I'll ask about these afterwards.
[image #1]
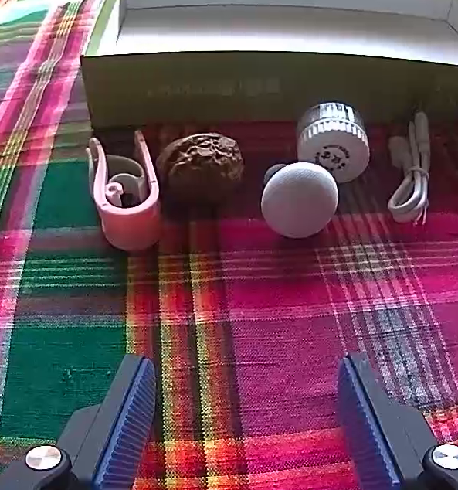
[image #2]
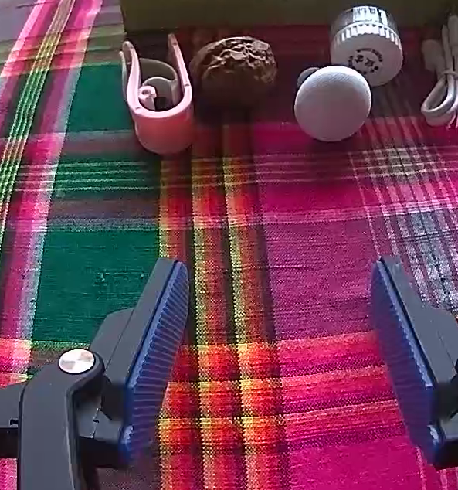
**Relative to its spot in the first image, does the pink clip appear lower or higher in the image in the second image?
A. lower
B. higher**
B

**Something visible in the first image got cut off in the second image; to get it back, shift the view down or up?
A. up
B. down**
A

